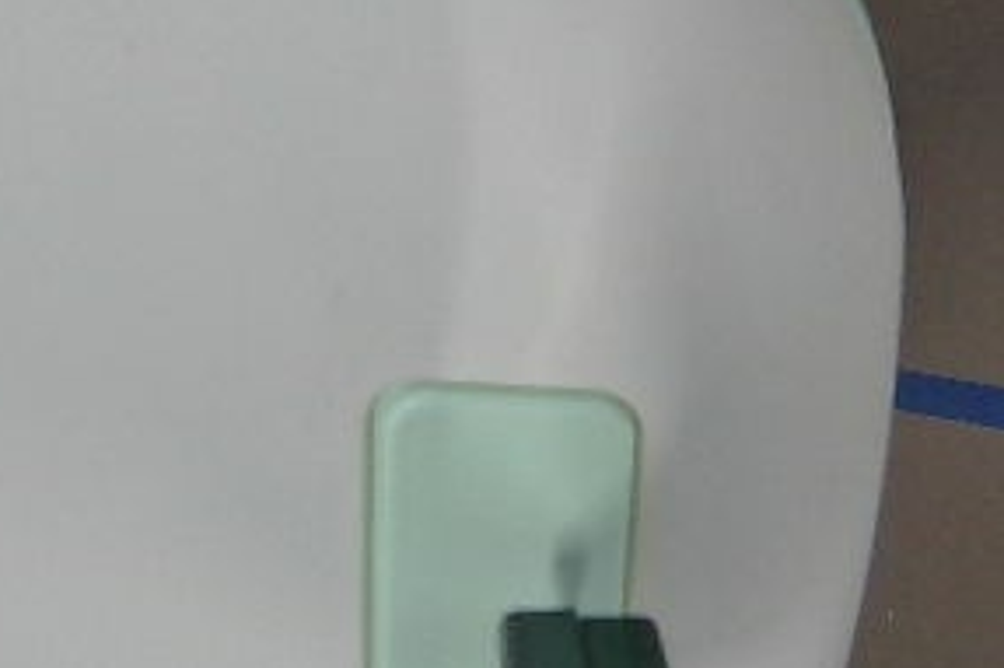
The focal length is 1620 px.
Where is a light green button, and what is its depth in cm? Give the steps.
Location: (502, 505)
Edge pixels: (370, 569), (625, 583)
Size in the image = √((625 − 370)² + (583 − 569)²) = 255 px
Physical size ≈ 2.5 cm
Distance = focal length × physical size / size in the image = 1620 × 2.5 / 255 = 15.9 cm
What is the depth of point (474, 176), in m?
0.145
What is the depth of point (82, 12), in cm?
14.5
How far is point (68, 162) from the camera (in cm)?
14.8
